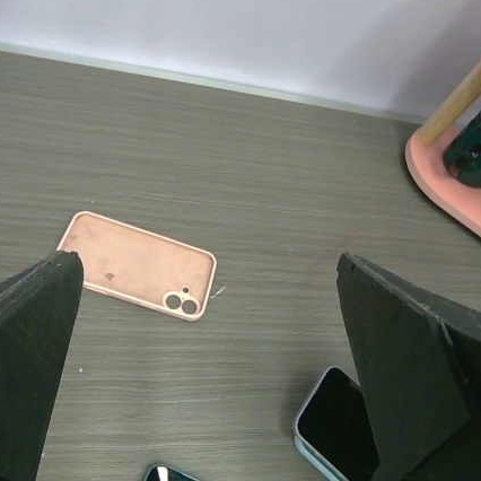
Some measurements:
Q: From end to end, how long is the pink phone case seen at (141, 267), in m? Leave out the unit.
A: 0.166
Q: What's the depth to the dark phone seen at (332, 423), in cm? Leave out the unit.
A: 41.1
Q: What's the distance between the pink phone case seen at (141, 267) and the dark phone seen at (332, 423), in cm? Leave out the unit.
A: 24.2
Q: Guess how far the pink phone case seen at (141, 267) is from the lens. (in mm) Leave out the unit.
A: 472
